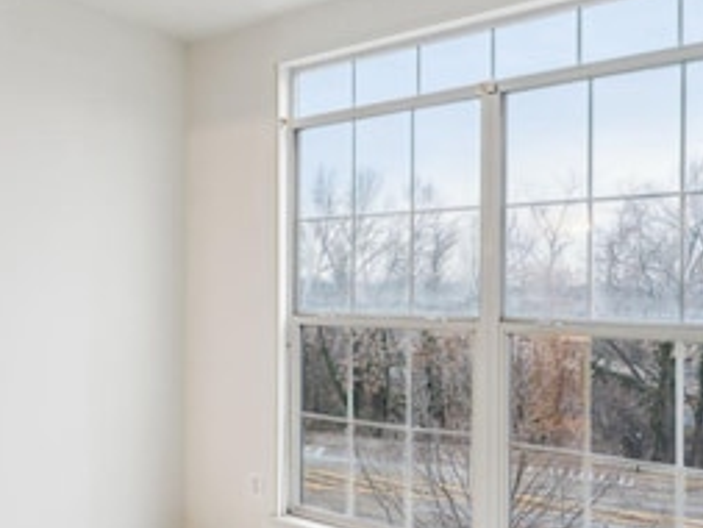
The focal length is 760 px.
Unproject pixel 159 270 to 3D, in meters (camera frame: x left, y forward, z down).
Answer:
(0.96, 3.64, 0.03)

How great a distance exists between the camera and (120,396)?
11.1ft

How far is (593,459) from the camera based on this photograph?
2970 mm

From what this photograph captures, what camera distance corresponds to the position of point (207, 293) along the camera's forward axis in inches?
146

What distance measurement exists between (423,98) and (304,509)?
1.89 m

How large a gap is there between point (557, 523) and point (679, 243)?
42.2 inches

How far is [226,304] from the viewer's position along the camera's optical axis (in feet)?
12.0

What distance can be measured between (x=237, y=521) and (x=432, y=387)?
115cm

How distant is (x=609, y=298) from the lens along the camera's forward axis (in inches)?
117

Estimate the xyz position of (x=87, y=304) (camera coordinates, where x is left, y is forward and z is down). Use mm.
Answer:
(1178, 3208, 178)

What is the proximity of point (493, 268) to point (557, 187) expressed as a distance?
1.19 feet

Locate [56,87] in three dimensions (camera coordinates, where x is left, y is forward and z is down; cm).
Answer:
(126, 307, -76)

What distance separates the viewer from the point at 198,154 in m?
3.76

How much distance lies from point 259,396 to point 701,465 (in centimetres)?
169

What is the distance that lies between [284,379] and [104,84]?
1.59 metres

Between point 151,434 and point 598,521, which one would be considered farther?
point 151,434

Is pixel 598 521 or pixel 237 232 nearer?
pixel 598 521

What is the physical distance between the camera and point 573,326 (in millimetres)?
3007

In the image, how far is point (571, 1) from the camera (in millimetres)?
3034

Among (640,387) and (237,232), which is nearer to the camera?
(640,387)

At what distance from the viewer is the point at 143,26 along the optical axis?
3527 mm
